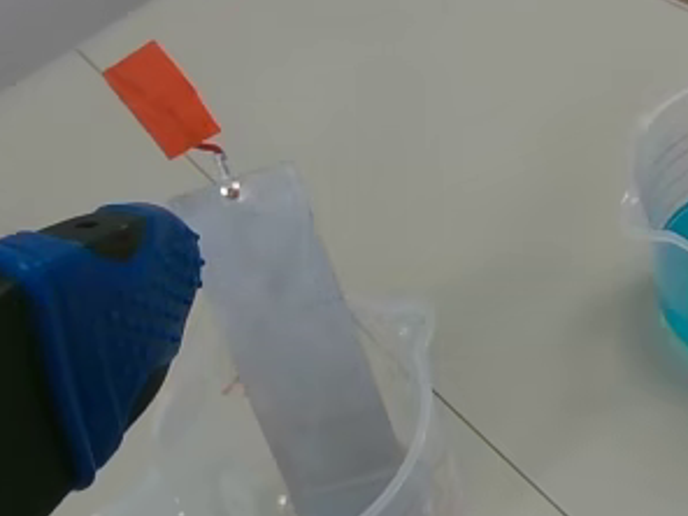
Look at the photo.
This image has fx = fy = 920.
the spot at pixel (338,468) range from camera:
0.339 metres.
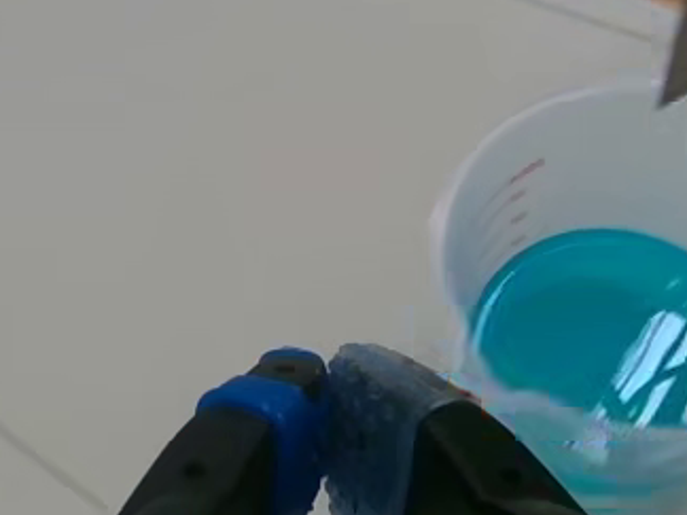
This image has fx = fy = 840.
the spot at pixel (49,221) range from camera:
0.339 metres.
